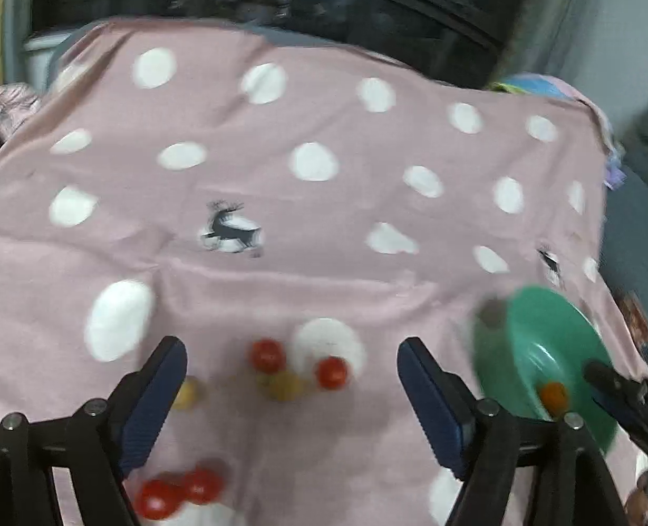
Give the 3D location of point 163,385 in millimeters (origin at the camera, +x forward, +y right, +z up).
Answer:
(84, -48, -37)

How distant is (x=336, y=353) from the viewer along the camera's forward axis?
281 millimetres

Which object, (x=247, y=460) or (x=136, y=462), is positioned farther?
(x=247, y=460)

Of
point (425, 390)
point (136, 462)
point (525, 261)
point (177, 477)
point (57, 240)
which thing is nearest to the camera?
point (136, 462)

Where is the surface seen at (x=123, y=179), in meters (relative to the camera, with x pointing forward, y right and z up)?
(0.353, -0.260, 0.109)

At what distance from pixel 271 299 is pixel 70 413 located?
198 mm

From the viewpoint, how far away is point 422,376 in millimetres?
91

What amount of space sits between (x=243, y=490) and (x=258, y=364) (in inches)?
3.90

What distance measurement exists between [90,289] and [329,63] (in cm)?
49.9

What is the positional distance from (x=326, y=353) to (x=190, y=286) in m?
0.133

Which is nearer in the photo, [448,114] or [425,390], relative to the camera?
[425,390]

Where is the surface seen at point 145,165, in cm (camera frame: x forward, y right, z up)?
(38.8, -24.7, 13.7)

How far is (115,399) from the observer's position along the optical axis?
0.067 m

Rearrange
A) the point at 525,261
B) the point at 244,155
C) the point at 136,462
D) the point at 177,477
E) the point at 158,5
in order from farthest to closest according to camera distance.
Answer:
the point at 158,5, the point at 525,261, the point at 244,155, the point at 177,477, the point at 136,462

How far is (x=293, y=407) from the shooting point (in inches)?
9.16

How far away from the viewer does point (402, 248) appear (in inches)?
15.04

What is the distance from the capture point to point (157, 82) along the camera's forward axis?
41.1 cm

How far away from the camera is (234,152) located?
44.9 centimetres

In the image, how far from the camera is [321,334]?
11.51 inches

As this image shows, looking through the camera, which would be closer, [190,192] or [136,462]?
[136,462]

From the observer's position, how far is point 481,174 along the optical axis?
0.559 metres

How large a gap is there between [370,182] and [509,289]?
266mm

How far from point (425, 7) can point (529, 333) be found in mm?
1204
